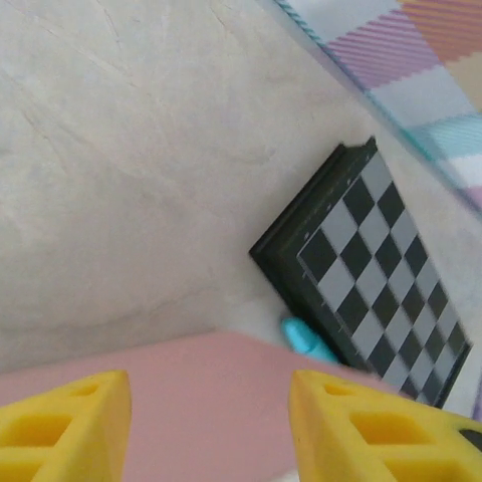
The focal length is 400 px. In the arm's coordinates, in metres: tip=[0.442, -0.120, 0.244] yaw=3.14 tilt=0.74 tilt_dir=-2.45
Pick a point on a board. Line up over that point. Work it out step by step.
Board: pixel (374, 261)
Going straight down, the gripper lands at: (26, 291)
Gap right in the picture ≈ 0.333 m
Gap up in the picture ≈ 0.011 m
Picture right, in the arm's axes = (cos(yaw), sin(yaw)) = (cos(3.14), sin(3.14)) = (-1.000, 0.002)
Picture up, in the arm's axes = (-sin(yaw), cos(yaw)) = (-0.002, -1.000)
Move = gap right · picture right + gap up · picture up = 0.333 · (-1.000, 0.002) + 0.011 · (-0.002, -1.000) = (-0.333, -0.010) m
Target = tip + move = (0.442, -0.120) + (-0.333, -0.010) = (0.109, -0.130) m
Distance to move = √((-0.333)² + (-0.010)²) = 0.333 m
Already lined up (within 0.02 m)? 0.333 ≥ 0.02, so no
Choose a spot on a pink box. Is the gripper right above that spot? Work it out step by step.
Pink box: pixel (203, 403)
Going straight down, the gripper lands at: (26, 291)
Gap right in the picture ≈ 0.068 m
Gap up in the picture ≈ -0.055 m
Picture right, in the arm's axes = (cos(yaw), sin(yaw)) = (cos(3.14), sin(3.14)) = (-1.000, 0.002)
Picture up, in the arm's axes = (-sin(yaw), cos(yaw)) = (-0.002, -1.000)
Move = gap right · picture right + gap up · picture up = 0.068 · (-1.000, 0.002) + (-0.055) · (-0.002, -1.000) = (-0.068, 0.055) m
Target = tip + move = (0.442, -0.120) + (-0.068, 0.055) = (0.374, -0.065) m
Distance to move = √((-0.068)² + 0.055²) = 0.087 m
Lined up (within 0.02 m)? 0.087 ≥ 0.02, so no
